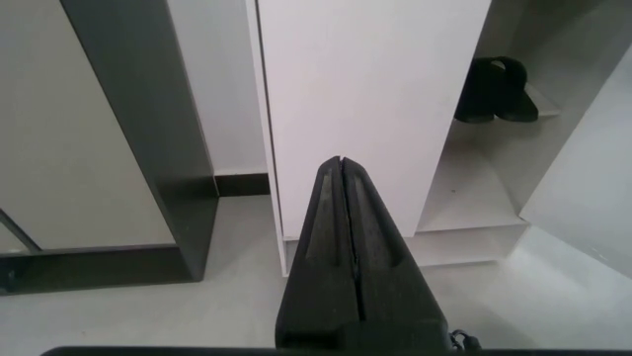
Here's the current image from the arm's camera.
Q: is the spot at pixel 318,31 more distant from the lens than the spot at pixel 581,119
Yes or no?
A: no
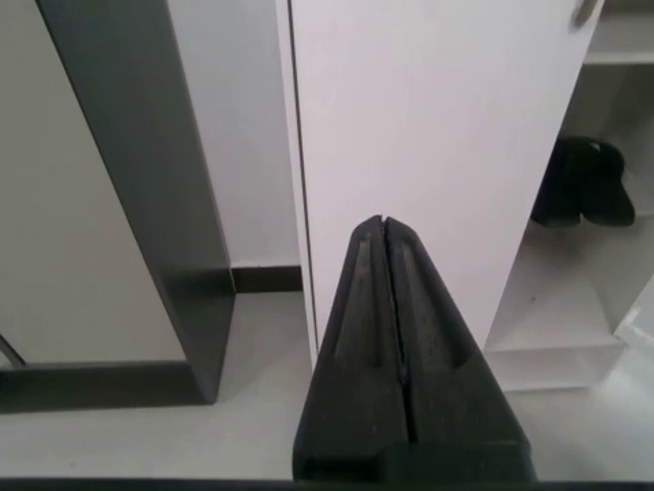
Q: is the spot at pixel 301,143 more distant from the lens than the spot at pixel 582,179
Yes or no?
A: no
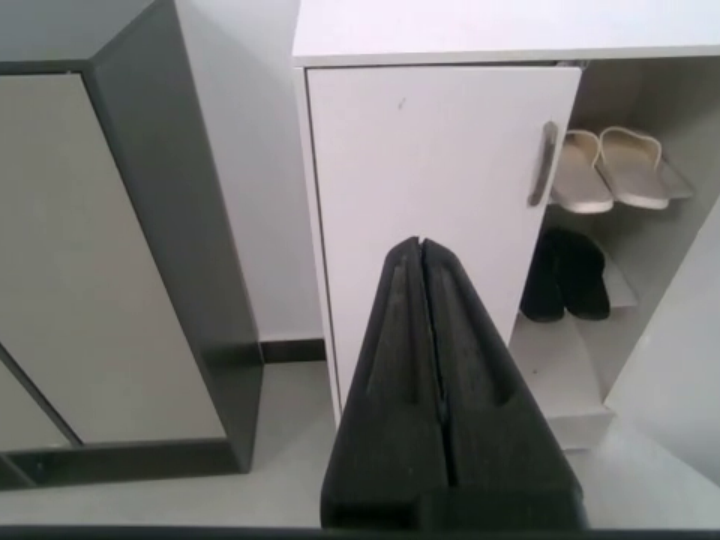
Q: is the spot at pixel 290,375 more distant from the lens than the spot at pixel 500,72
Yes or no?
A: yes
